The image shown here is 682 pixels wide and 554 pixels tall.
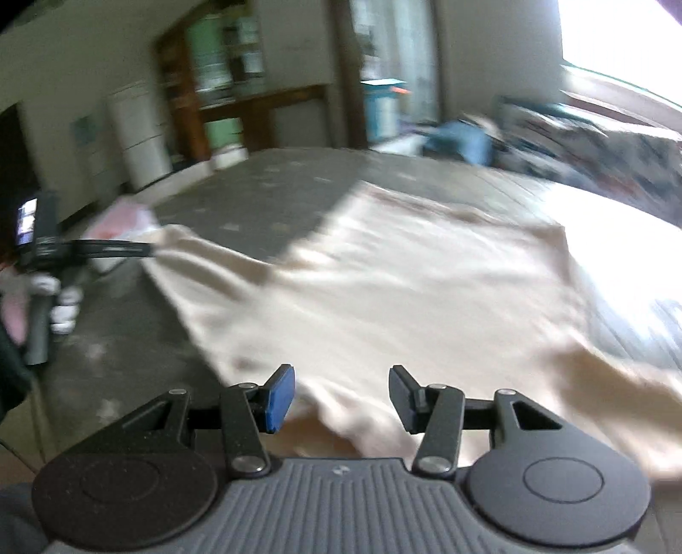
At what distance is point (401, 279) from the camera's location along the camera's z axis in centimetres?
26.1

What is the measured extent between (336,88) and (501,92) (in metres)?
1.290

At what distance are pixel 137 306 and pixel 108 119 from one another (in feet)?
15.030

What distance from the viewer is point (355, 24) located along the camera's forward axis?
1876 millimetres

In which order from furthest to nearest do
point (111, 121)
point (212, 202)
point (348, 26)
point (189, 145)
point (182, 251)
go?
point (189, 145)
point (111, 121)
point (348, 26)
point (212, 202)
point (182, 251)

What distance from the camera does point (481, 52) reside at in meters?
1.356

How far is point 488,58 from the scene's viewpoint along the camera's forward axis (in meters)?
1.359

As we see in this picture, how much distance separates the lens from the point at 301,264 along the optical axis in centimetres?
29.1

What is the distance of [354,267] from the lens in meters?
0.283

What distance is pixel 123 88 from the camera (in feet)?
8.610

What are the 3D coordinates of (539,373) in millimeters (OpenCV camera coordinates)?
(131, 52, 175)

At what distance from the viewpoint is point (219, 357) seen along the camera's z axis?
0.215 m

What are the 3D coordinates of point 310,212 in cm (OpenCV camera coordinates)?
(-3.8, -10.3, 38.1)

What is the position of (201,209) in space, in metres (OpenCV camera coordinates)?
(-0.221, -0.136, 0.452)

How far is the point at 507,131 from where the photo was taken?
1344 millimetres

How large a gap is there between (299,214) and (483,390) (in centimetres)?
29.3

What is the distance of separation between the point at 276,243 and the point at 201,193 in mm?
287

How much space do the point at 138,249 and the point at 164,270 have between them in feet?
0.194

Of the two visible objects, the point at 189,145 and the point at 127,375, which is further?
the point at 189,145

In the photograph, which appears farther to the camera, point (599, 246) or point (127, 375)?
point (599, 246)

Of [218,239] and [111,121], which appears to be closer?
[218,239]

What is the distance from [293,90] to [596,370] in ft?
7.628

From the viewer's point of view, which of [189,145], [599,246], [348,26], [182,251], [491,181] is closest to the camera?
[599,246]
